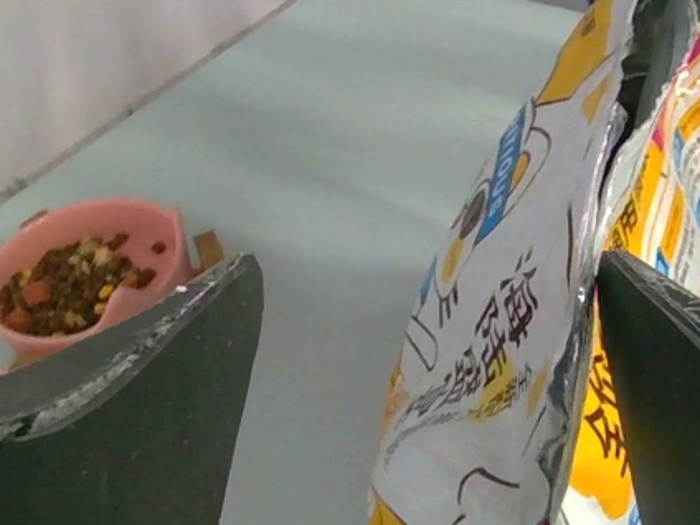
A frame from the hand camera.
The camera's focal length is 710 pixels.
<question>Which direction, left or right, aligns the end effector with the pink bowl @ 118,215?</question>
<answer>I'd say left.</answer>
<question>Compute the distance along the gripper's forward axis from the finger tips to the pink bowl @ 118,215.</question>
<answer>9.0 inches forward.</answer>
